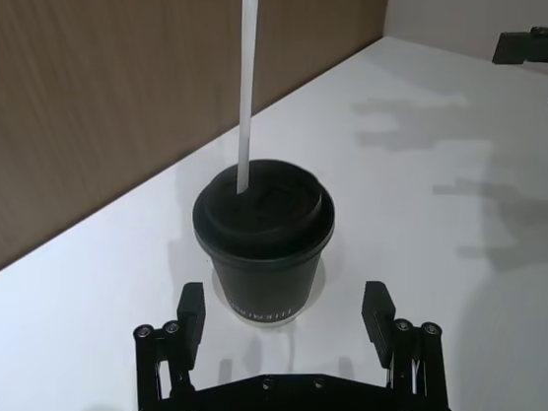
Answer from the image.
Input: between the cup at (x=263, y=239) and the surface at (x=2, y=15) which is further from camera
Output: Looks like the surface at (x=2, y=15).
